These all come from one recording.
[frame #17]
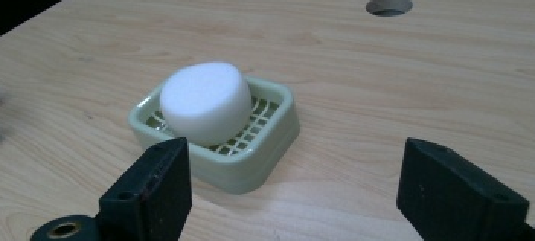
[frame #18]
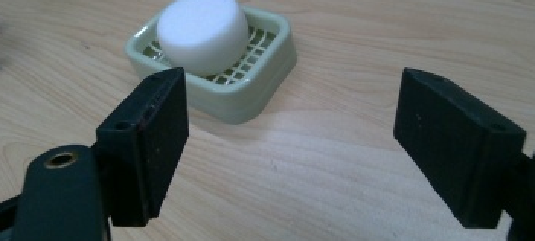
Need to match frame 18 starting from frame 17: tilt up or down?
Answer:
down
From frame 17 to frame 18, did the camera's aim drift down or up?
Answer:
down
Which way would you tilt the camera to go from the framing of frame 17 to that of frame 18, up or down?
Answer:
down
